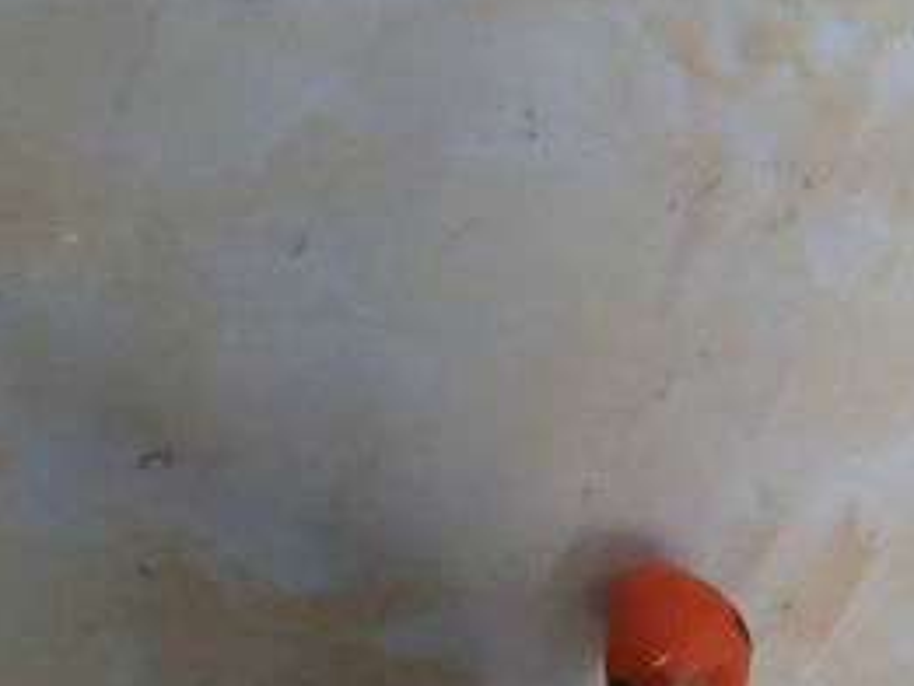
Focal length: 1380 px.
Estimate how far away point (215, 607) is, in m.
0.127
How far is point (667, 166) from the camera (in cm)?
14.1
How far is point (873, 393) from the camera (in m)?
0.173
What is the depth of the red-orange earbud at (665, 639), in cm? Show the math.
Actual size: about 1.7 cm
Edge pixels: (603, 627), (751, 656)
Apparent size = sqrt((751 - 603)^2 + (656 - 627)^2) = 151 px
Depth = focal length * actual size / apparent size = 1380 * 1.7 / 151 = 15.5 cm
